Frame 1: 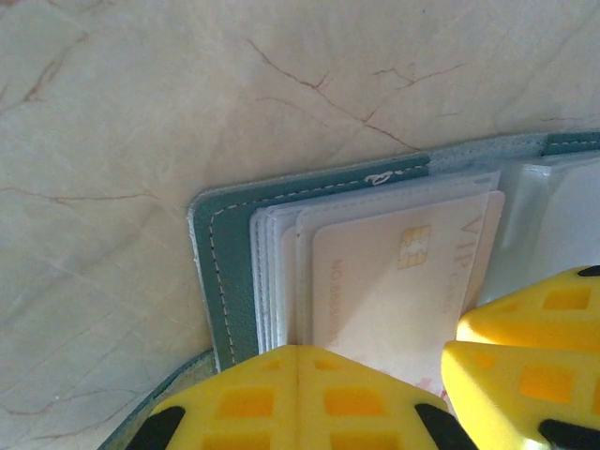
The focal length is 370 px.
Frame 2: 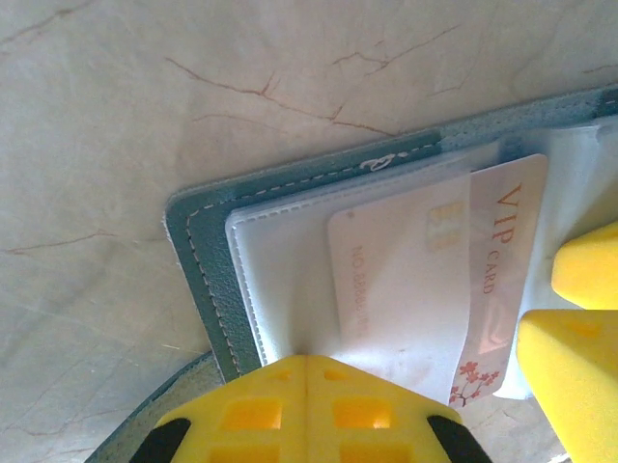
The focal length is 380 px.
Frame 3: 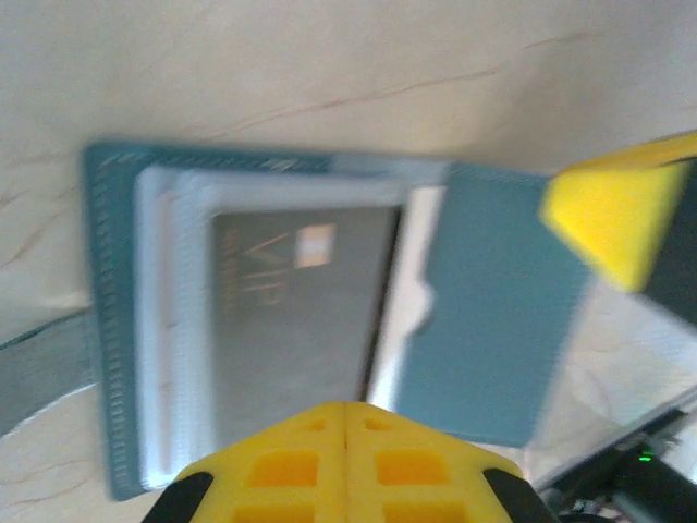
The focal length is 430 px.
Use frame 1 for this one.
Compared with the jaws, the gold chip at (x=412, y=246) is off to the right.
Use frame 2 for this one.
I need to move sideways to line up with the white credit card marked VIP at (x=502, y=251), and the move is 0.049 metres to the right.
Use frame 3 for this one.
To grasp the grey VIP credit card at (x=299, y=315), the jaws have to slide left.
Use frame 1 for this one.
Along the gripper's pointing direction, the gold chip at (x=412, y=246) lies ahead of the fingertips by 0.011 metres.
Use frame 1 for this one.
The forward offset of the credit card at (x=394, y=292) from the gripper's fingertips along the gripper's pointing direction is 0.010 metres.
